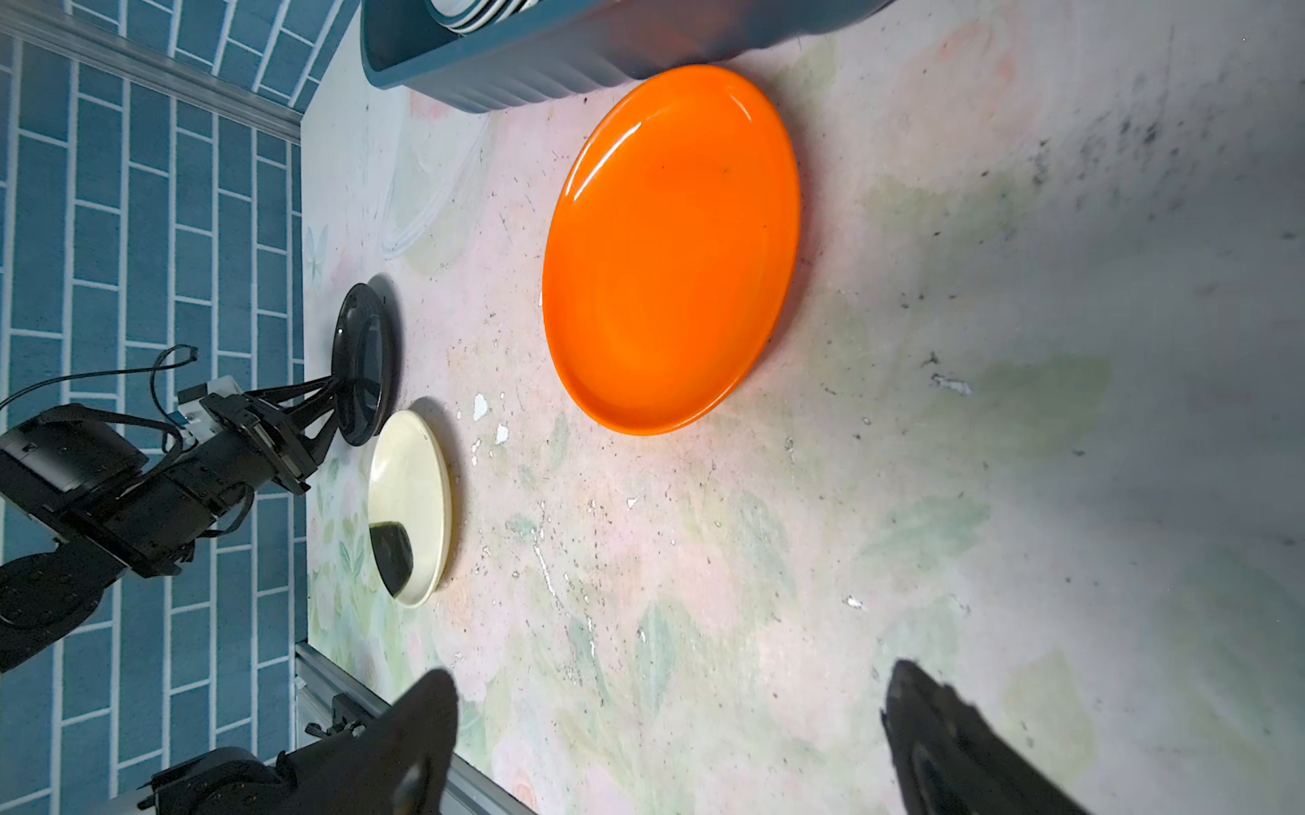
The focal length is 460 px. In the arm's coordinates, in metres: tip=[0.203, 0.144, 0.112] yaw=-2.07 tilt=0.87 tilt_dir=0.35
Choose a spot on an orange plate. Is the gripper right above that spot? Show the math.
Orange plate: pixel (671, 246)
Where the gripper would land: (841, 583)
Error right in the image: about -0.070 m
Error up in the image: about 0.137 m
Image right, in the arm's axes = (cos(yaw), sin(yaw)) = (cos(-2.07), sin(-2.07)) = (-0.479, -0.878)
Image up, in the arm's axes = (-sin(yaw), cos(yaw)) = (0.878, -0.479)
Move = error right * image right + error up * image up = -0.070 * (-0.479, -0.878) + 0.137 * (0.878, -0.479) = (0.154, -0.004) m
New position = tip + move = (0.203, 0.144) + (0.154, -0.004) = (0.357, 0.140) m
Length of the move = sqrt(0.154^2 + (-0.004)^2) = 0.154 m
Lined up (within 0.02 m)? 0.154 >= 0.02, so no
